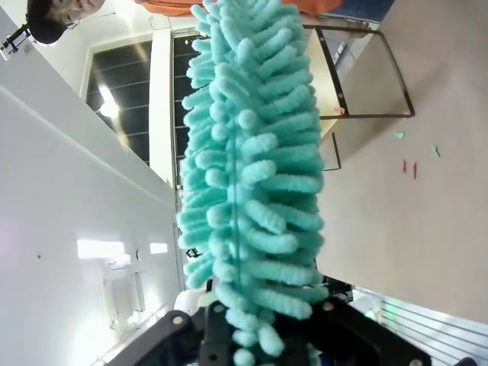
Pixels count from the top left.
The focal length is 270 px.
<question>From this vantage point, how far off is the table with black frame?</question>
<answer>Around 44 cm.</answer>
